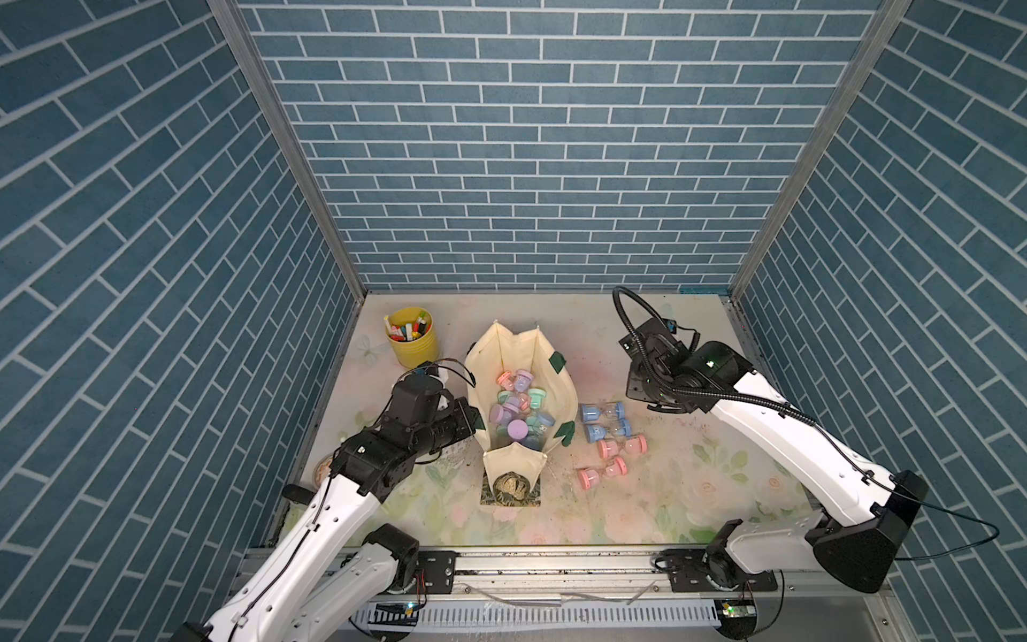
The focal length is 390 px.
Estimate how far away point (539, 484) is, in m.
0.858
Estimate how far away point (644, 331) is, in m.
0.553
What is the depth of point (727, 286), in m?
1.270
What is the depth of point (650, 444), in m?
0.917
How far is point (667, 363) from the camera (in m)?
0.544
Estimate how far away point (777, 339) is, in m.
1.073
